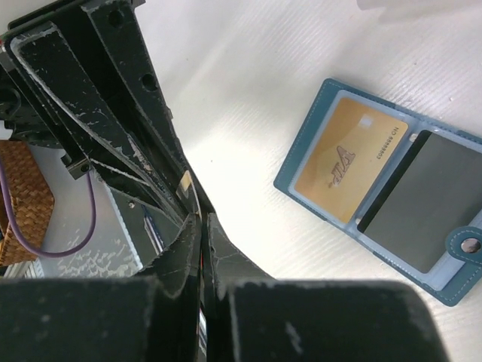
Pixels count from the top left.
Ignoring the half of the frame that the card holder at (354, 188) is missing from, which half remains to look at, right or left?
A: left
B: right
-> B
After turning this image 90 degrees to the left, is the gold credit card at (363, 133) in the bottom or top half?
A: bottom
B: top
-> B
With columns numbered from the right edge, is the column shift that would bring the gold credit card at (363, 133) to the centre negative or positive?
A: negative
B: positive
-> B
